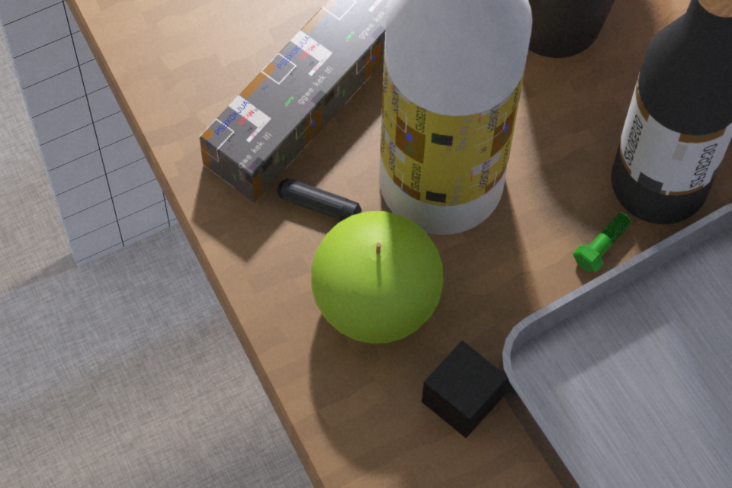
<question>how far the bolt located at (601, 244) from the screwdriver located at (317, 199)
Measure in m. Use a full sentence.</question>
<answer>The screwdriver located at (317, 199) lies at a distance from the bolt located at (601, 244) of about 0.170 m.</answer>
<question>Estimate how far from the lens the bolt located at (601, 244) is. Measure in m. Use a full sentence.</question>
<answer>Seen from the camera, the bolt located at (601, 244) lies at a depth of 1.132 m.</answer>
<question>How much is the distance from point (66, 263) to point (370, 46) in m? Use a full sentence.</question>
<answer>As the crow flies, point (66, 263) to point (370, 46) is 1.070 m.</answer>
